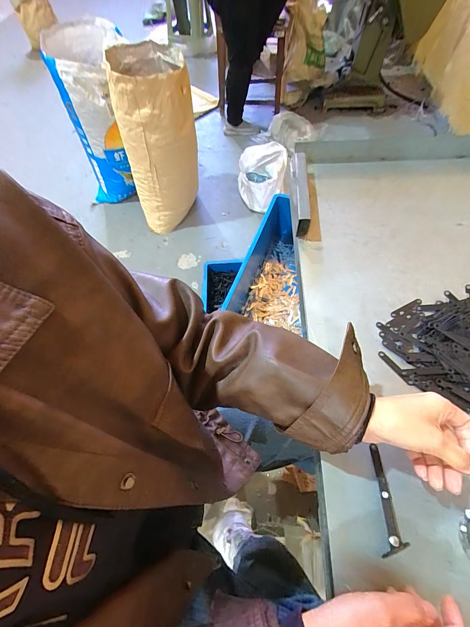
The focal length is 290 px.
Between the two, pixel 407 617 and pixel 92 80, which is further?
pixel 92 80

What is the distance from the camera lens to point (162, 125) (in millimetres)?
1167

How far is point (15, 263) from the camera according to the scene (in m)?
0.169

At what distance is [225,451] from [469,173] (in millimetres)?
690

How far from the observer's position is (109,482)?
18.7 cm

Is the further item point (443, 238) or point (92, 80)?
point (92, 80)

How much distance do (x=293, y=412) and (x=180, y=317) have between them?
0.147m

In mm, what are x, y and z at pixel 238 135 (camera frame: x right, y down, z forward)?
(25, -1352, 2191)

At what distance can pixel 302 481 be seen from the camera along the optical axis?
0.926m

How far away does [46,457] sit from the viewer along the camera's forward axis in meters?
0.165

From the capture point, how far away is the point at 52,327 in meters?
0.179

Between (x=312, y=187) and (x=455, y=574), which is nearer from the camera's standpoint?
(x=455, y=574)

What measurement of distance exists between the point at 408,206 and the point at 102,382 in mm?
553

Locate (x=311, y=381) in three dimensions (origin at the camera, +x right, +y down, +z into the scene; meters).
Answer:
(0.070, 0.062, 0.262)

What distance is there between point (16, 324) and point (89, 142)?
5.404 ft

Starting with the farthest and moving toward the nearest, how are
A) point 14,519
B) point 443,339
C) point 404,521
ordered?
point 443,339 > point 404,521 > point 14,519

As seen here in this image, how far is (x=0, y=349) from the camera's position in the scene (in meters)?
0.146

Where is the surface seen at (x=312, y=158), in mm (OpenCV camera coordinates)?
(161, -321, 594)

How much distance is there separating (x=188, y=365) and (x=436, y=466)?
25.5 centimetres

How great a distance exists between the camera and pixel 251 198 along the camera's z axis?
166.6 cm

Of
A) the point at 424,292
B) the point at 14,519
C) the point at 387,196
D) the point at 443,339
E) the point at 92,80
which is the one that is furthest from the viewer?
the point at 92,80

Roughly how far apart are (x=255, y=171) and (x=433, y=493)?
1810mm

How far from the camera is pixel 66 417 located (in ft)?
0.551
